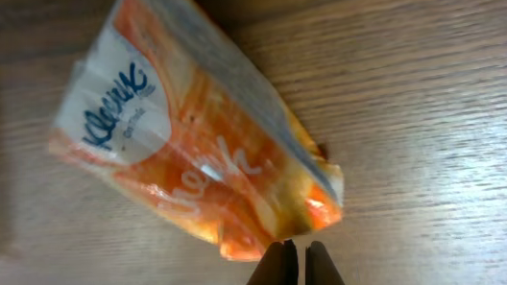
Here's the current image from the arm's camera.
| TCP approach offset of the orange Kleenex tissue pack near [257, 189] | 0.016 m |
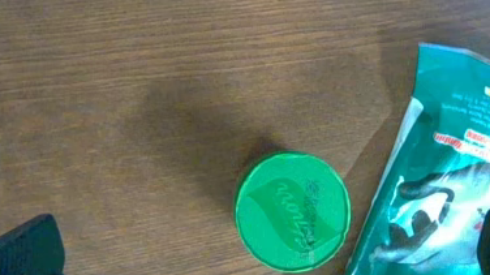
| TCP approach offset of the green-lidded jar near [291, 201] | 0.119 m |
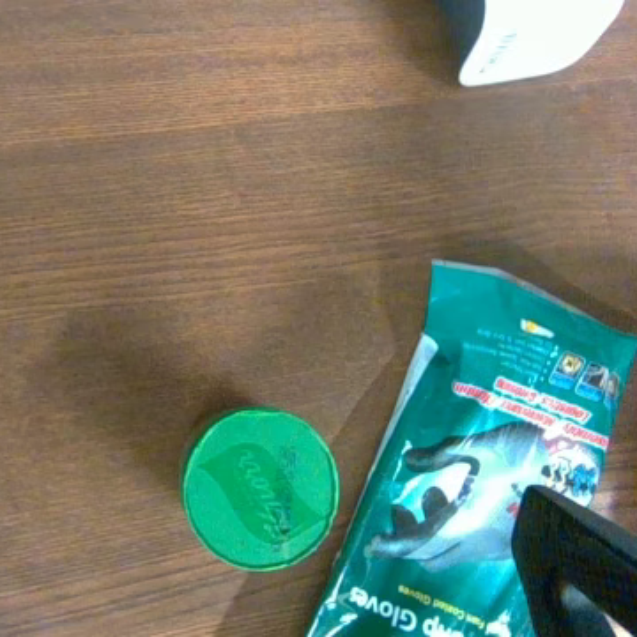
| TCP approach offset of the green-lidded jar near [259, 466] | 0.121 m |
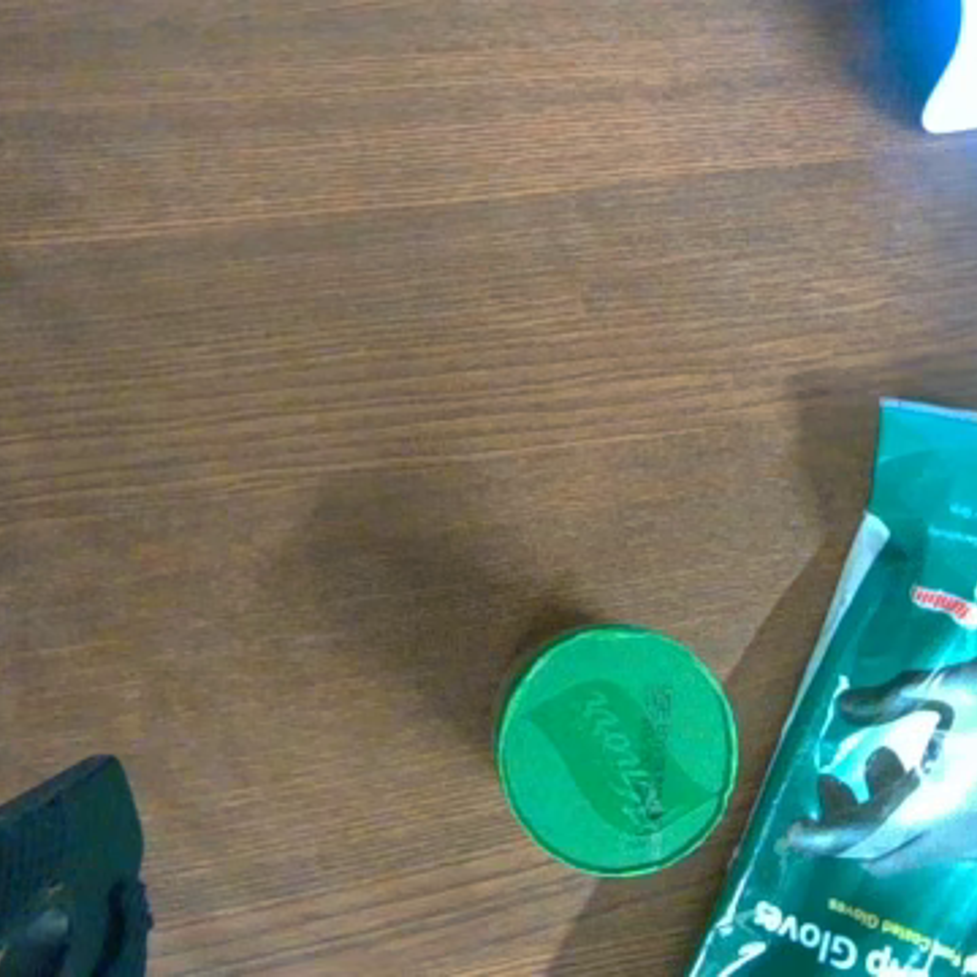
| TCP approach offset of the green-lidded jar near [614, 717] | 0.120 m |
